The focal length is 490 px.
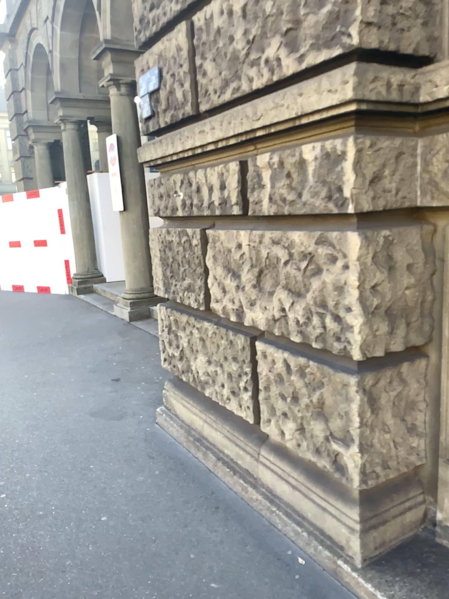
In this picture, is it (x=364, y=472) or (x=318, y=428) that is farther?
(x=318, y=428)

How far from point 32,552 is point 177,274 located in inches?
62.6

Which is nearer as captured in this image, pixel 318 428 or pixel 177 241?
pixel 318 428

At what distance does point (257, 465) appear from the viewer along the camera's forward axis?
2.43 m

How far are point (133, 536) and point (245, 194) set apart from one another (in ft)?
5.38

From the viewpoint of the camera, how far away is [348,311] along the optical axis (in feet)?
5.73

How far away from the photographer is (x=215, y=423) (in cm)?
282

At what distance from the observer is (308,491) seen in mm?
2107

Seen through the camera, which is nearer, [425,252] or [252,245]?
[425,252]

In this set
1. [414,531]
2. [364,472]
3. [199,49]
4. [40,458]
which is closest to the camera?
[364,472]

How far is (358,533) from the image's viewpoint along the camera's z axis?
6.07 feet

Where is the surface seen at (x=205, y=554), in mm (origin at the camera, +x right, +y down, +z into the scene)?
(-76, 1115, 2096)

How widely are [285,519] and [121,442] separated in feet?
4.56

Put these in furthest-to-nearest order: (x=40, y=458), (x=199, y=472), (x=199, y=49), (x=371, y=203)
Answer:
(x=40, y=458) > (x=199, y=472) > (x=199, y=49) > (x=371, y=203)

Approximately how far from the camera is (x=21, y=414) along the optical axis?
12.6 ft

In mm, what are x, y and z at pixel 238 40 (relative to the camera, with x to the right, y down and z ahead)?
(64, -1080, 2098)

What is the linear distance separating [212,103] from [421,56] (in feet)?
3.32

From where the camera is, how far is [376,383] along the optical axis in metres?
1.78

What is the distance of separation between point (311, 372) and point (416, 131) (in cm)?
98

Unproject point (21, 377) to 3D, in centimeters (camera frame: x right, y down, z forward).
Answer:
(-194, 80, 471)

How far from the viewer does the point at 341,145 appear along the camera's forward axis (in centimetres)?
171

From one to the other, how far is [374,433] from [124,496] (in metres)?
1.44

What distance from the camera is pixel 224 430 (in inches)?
107
